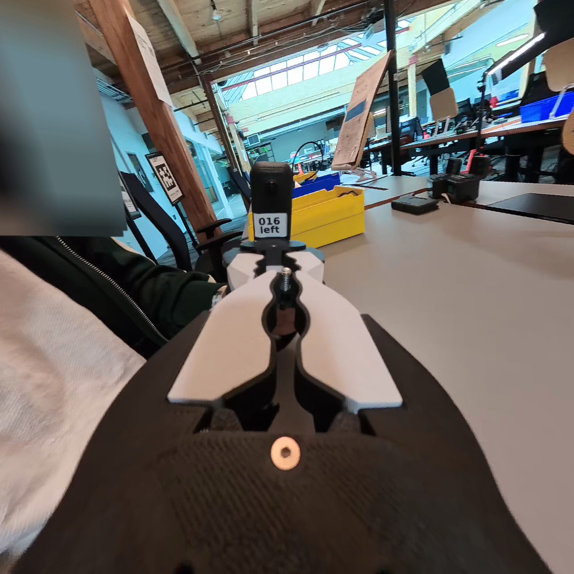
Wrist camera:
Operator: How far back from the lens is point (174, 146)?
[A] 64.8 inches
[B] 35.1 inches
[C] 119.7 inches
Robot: A
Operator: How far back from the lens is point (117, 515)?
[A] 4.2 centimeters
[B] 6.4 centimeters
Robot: A
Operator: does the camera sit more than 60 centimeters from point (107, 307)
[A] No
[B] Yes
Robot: A
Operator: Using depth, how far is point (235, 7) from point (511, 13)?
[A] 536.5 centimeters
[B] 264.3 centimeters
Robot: A
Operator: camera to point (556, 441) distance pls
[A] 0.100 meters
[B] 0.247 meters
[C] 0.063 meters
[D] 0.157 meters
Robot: D
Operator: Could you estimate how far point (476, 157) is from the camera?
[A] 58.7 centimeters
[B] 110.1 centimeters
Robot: A
